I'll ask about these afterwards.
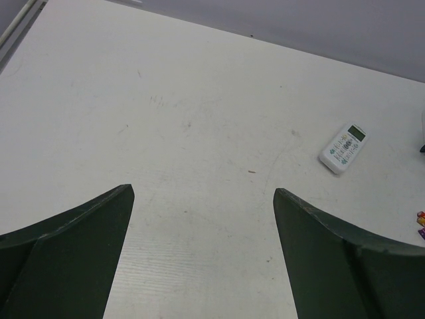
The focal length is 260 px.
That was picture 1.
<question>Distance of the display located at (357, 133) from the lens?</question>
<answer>roughly 48.1cm</answer>
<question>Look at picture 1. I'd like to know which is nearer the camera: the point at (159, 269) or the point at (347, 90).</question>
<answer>the point at (159, 269)</answer>
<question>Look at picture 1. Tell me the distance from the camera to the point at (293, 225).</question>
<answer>roughly 11.4cm</answer>
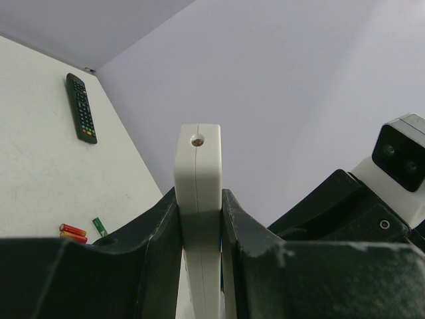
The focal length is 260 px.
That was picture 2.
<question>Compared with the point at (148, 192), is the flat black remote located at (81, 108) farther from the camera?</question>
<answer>no</answer>
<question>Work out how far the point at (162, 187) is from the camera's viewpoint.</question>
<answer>roughly 81.3cm</answer>
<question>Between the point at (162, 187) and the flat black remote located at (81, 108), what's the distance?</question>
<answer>roughly 33.4cm</answer>
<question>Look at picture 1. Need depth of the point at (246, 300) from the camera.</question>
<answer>roughly 31.0cm</answer>
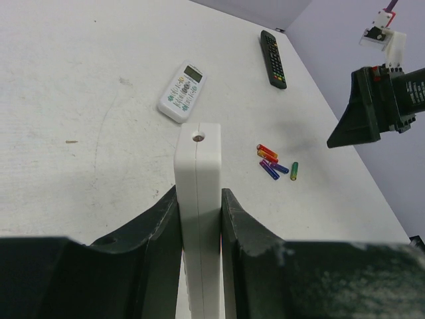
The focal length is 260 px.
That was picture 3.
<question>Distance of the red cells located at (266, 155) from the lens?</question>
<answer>roughly 47.1cm</answer>
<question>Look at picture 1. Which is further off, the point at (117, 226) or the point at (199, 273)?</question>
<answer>the point at (199, 273)</answer>
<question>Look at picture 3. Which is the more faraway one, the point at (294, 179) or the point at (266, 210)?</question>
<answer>the point at (294, 179)</answer>
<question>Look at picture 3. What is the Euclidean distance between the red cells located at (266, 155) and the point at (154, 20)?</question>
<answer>roughly 32.7cm</answer>
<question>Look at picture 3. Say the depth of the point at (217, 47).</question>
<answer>roughly 56.6cm</answer>
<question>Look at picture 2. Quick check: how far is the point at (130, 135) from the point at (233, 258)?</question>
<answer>roughly 80.9cm</answer>
